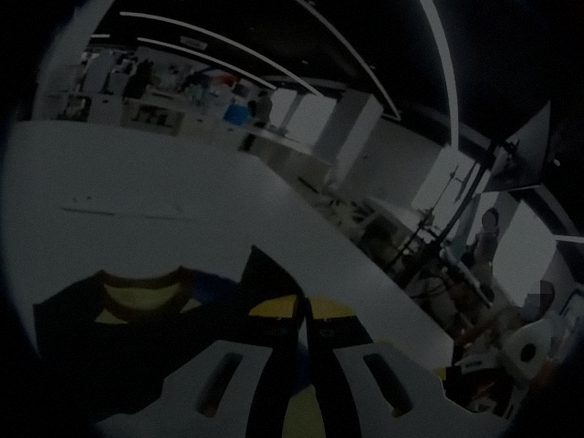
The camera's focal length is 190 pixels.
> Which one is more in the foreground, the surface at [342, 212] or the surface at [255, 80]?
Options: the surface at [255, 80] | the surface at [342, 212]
the surface at [342, 212]
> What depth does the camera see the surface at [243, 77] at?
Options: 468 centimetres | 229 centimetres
468 centimetres
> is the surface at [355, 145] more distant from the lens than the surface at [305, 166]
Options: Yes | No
Yes
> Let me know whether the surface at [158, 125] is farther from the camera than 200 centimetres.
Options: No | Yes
Yes
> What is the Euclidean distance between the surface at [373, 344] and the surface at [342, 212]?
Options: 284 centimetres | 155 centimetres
284 centimetres
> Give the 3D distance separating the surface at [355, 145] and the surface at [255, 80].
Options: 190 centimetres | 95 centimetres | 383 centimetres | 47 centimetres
383 centimetres
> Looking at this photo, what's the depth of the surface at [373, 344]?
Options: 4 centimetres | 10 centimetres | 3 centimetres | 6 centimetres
6 centimetres
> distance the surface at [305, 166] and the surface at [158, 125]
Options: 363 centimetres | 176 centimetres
363 centimetres
